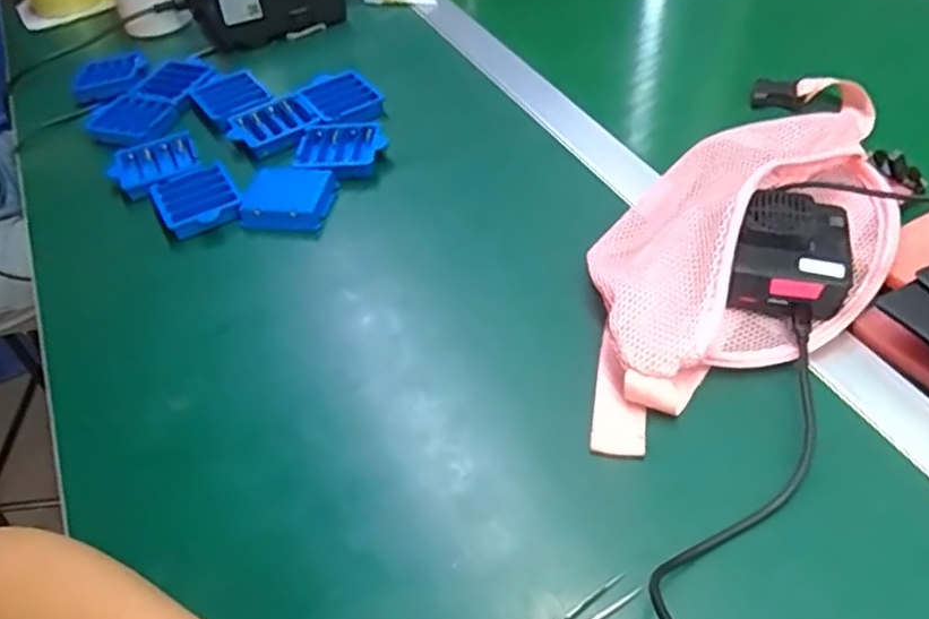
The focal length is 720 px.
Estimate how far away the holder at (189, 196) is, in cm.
59.8
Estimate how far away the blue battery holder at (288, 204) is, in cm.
58.9
